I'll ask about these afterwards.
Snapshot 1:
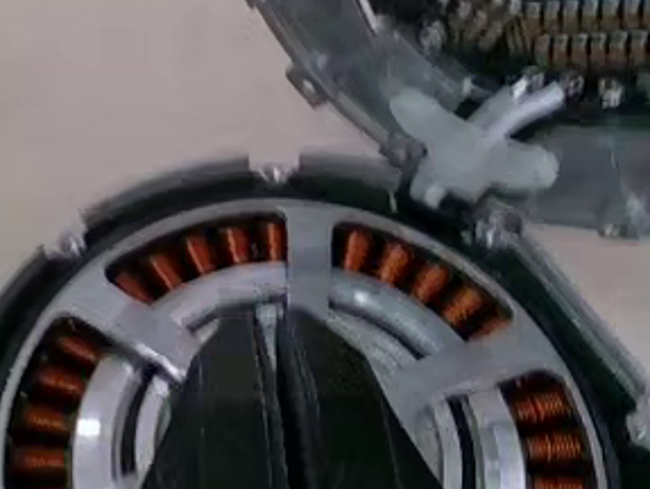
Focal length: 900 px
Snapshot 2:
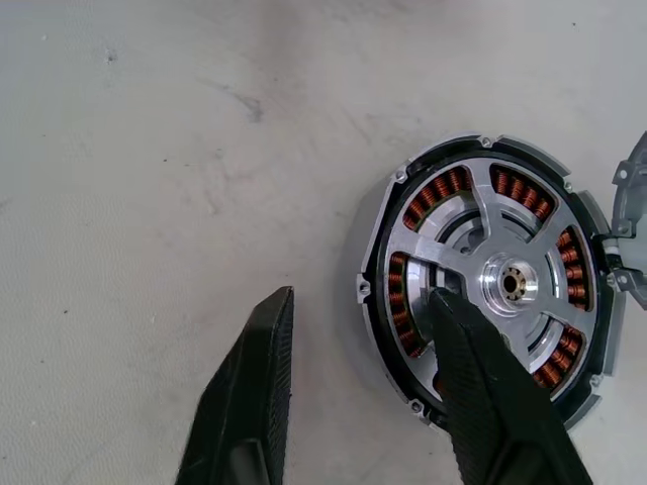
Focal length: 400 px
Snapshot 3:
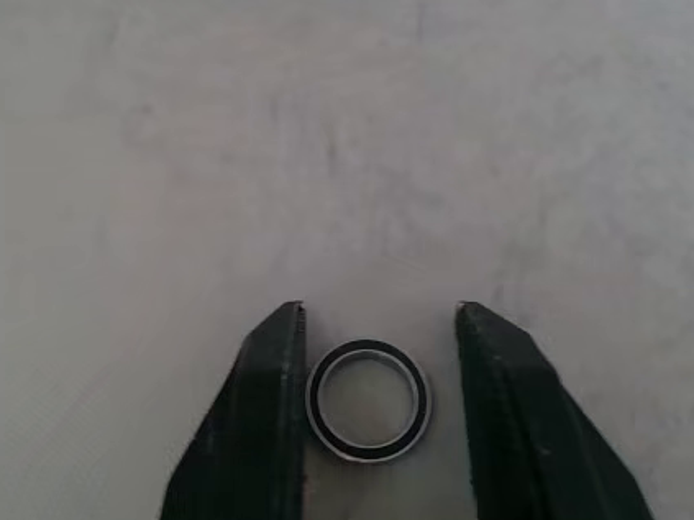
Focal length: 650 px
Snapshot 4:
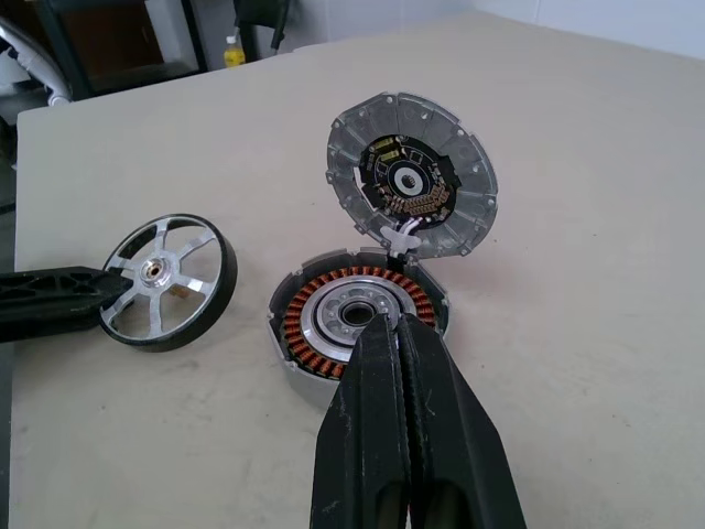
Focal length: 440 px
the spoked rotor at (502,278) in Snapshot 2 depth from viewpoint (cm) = 12
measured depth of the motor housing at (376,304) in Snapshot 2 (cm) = 11
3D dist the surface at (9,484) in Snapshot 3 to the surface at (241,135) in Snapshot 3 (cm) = 7
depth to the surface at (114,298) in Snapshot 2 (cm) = 11
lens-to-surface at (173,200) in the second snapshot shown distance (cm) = 12
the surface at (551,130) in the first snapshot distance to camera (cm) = 13
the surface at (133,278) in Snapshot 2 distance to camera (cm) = 11
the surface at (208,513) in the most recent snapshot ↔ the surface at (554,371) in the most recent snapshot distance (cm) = 17
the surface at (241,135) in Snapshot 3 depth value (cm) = 13
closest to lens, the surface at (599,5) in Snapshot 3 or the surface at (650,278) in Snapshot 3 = surface at (650,278) in Snapshot 3
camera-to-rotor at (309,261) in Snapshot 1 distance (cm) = 13
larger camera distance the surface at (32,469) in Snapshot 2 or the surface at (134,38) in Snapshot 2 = surface at (134,38) in Snapshot 2
